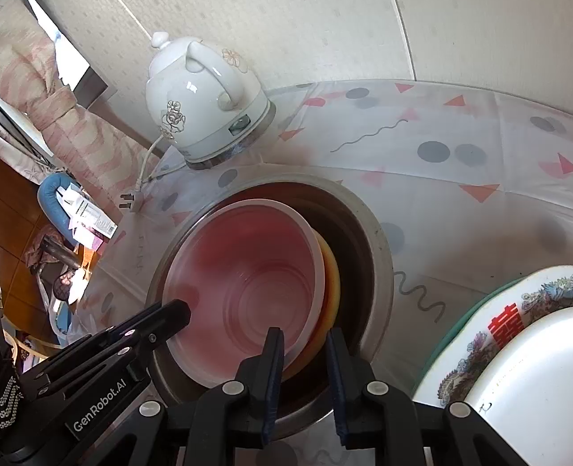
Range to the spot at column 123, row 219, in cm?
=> Approximately 41.8 cm.
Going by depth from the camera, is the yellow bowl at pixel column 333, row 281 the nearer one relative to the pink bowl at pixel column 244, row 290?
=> yes
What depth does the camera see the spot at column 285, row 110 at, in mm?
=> The camera is 356 mm from the spot at column 285, row 110.
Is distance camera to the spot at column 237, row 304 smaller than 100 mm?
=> no
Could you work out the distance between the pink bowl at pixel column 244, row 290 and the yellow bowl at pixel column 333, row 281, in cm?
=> They're about 8.4 cm apart.
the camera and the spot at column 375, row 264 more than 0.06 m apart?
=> yes
